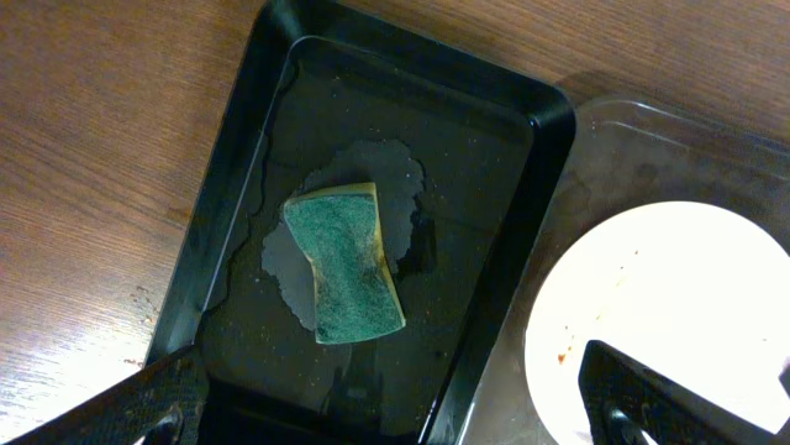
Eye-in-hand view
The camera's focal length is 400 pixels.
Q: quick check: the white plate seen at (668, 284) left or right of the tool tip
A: right
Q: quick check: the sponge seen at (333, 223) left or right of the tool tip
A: left
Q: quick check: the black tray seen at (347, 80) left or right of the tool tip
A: left
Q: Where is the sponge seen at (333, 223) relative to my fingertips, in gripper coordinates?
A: 3.6 centimeters left / 3.1 centimeters down / 14.1 centimeters forward
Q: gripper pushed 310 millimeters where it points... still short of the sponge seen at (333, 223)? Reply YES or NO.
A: NO
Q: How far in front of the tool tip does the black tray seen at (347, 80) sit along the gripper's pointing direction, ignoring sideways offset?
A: 20.3 centimeters
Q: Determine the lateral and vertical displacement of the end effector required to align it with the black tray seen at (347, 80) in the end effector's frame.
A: 3.1 centimeters left / 4.1 centimeters up
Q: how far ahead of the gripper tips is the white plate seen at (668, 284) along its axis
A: 15.6 centimeters
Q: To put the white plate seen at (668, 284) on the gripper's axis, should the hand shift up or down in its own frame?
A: down
